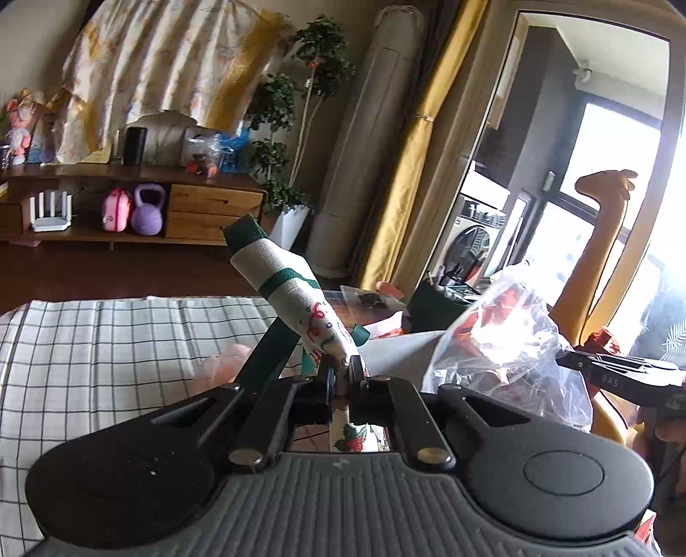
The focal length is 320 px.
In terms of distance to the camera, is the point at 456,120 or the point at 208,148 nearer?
the point at 208,148

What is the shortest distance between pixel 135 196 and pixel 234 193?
51.3 centimetres

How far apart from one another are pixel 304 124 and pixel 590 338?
1.667 meters

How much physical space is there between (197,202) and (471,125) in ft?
4.900

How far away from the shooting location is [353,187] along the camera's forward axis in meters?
1.742

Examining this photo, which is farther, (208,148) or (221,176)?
(221,176)

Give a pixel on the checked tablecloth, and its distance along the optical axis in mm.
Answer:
(107, 343), 409 mm

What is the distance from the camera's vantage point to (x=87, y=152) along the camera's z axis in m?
1.152

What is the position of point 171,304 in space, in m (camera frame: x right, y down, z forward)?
(-0.322, 0.038, 0.554)

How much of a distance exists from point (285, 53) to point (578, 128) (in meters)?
2.583

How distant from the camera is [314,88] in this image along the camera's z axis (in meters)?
1.479

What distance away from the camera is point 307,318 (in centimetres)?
12.6

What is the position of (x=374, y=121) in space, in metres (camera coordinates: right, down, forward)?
(0.185, -0.879, 1.568)

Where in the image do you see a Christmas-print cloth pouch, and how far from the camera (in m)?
(296, 300), 0.128 m

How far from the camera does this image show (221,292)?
149.7 centimetres

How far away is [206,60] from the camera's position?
1210 mm

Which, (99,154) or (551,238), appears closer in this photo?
(99,154)

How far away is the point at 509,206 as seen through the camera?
2237 millimetres

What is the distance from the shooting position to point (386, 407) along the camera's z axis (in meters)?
0.091
